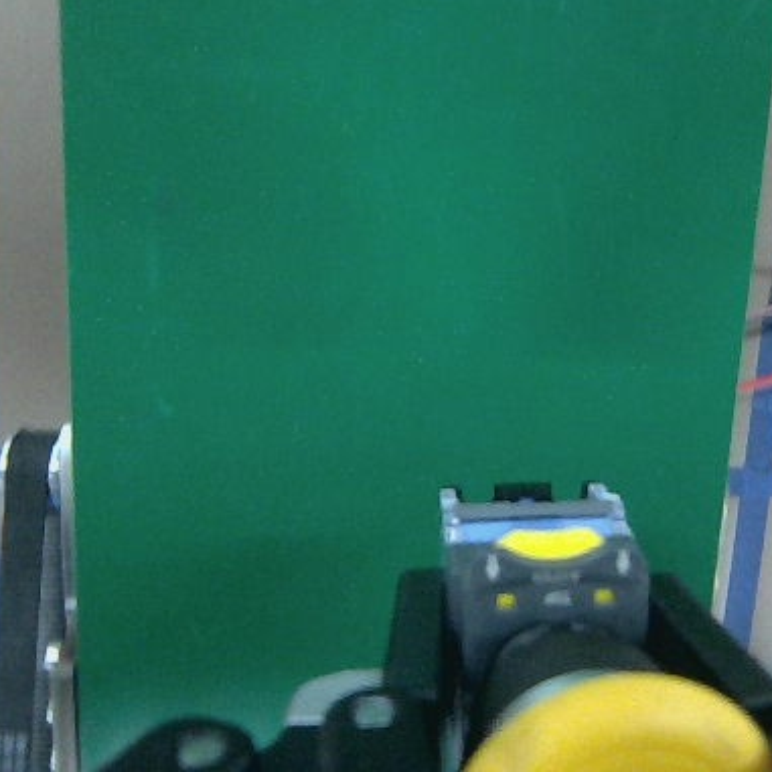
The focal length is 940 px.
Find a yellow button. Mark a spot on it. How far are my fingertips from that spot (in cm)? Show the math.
Where the fingertips would meet: pixel (543, 625), depth ≈ 16.0 cm
Yellow button: pixel (531, 544), depth ≈ 14.2 cm
Forward = object depth - fingertip depth = 14.2 - 16.0 = -1.8 cm
Right of the fingertips ≈ -0.3 cm
Down from the fingertips ≈ -1.9 cm
Distance = √(forward² + right² + down²) = √((-1.8)² + (-0.3)² + (-1.9)²) = 2.6 cm
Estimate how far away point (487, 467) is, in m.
0.230
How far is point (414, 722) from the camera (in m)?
0.108
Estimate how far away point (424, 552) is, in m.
0.233
